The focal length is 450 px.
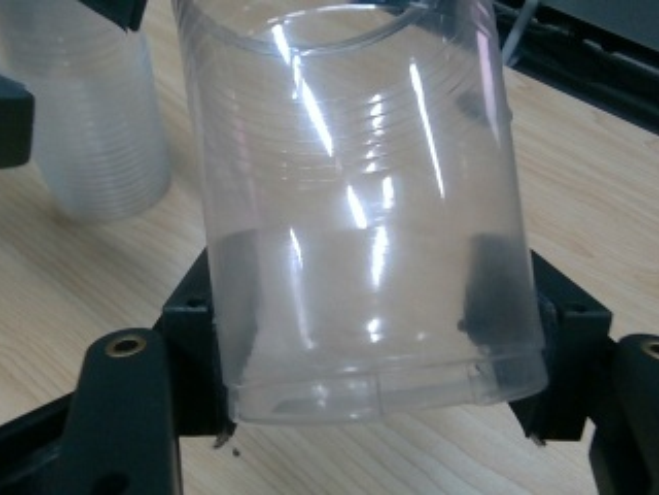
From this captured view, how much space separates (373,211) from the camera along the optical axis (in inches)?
3.00

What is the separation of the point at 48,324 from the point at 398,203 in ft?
0.702

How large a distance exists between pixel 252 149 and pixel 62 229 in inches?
8.84

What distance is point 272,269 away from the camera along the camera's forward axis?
0.250 ft

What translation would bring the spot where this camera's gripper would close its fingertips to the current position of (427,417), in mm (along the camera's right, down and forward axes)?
(42, 78, 110)

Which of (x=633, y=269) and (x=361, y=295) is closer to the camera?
(x=361, y=295)

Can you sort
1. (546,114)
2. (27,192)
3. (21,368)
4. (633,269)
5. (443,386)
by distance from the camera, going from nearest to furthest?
(443,386)
(21,368)
(27,192)
(633,269)
(546,114)

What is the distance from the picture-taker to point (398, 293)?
75mm

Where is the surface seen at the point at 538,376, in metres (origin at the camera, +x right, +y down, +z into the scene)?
(0.034, 0.021, 0.074)

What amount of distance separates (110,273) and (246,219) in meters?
0.196

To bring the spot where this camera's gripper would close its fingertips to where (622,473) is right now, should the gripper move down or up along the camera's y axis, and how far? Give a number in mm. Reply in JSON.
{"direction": "down", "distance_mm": 27}

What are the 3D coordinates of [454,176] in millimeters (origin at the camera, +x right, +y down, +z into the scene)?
(22, -12, 78)

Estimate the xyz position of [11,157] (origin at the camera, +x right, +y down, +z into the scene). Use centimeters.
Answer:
(-6.8, -1.9, 9.3)

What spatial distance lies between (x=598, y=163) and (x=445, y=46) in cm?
35.5

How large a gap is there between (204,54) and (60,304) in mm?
197

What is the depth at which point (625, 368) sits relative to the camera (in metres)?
0.068

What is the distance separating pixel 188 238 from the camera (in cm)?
26.4

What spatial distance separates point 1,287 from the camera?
227 mm

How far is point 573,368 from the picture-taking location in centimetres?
7.7

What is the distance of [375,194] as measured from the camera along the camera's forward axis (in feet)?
0.251

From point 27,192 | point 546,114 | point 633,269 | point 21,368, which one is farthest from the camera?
point 546,114

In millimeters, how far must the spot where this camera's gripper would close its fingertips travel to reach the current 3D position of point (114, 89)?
157

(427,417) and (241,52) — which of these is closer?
(241,52)

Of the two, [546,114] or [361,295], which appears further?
[546,114]

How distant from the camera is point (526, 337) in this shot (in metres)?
0.074

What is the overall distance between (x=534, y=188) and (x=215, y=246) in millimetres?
317

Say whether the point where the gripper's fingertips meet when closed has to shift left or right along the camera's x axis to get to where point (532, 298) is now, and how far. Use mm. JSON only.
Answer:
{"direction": "right", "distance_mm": 29}
